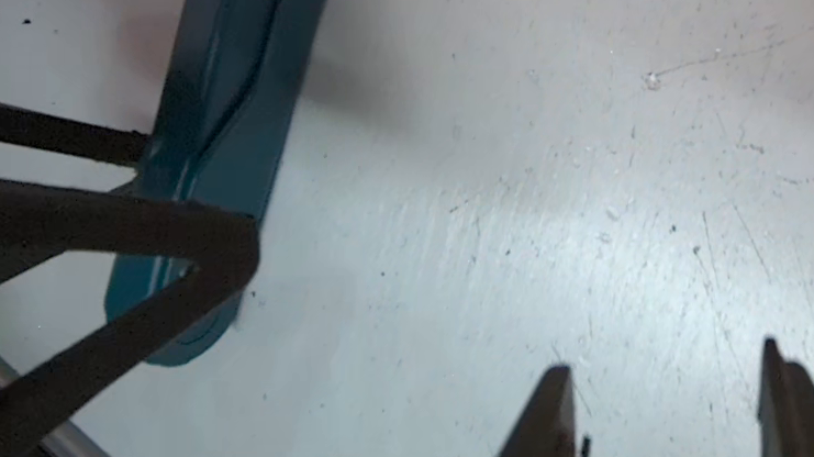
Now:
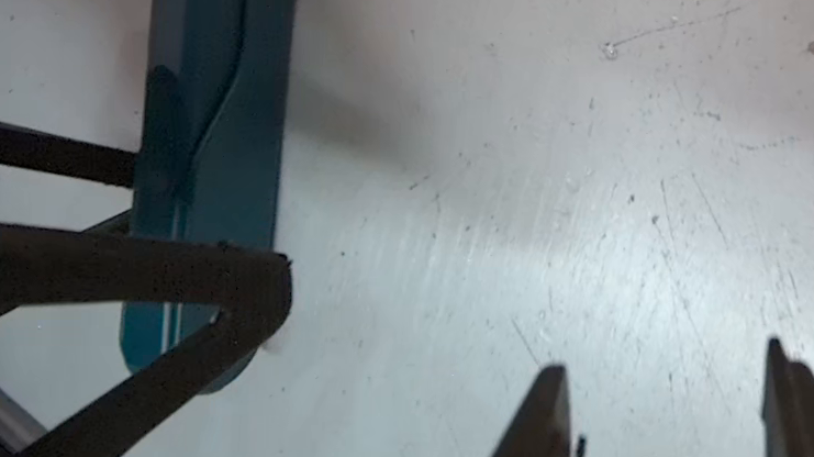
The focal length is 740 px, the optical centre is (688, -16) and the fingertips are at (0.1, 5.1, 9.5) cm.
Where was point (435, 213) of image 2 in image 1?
[476, 235]
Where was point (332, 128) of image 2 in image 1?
[370, 144]
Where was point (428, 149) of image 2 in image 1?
[470, 173]
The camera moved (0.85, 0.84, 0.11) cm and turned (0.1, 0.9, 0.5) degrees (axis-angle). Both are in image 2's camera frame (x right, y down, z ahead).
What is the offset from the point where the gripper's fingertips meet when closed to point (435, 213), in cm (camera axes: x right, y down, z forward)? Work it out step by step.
Match in image 1: (476, 235)
Lens distortion: small
With the camera's turn undone = (476, 235) rotated by (-0.1, -0.9, -0.5) degrees = (465, 240)
Shift in x = 465 - 435 = 30 px
Pixels from centre = 465 - 688 = -223 px
Depth = (focal length * move right - pixels from centre * move ahead) / shift = (740 * 0.85 - (-223) * 0.11) / 30 = (629 - (-24.53)) / 30 = 653.53 / 30 = 21.8 cm
Right of the camera ~ -7.5 cm
Down from the camera ~ 6.3 cm
From the fingertips = (right, down, depth) - fingertips = (-7.5, 6.3, 21.8) - (0.1, 5.1, 9.5) = (-7.6, 1.2, 12.3) cm
Between the fingers? no
